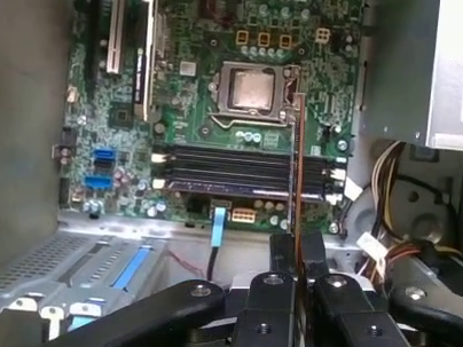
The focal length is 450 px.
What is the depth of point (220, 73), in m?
0.385
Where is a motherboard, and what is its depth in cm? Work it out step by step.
Pixel: (196, 50)
Opposite edges: (71, 54), (355, 88)
Apparent size = sqrt((355 - 71)^2 + (88 - 54)^2) = 286 px
Actual size: about 24.3 cm
Distance from the camera = focal length * actual size / apparent size = 450 * 24.3 / 286 = 38.2 cm
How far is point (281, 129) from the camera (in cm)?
39.1
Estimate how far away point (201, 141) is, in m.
0.390
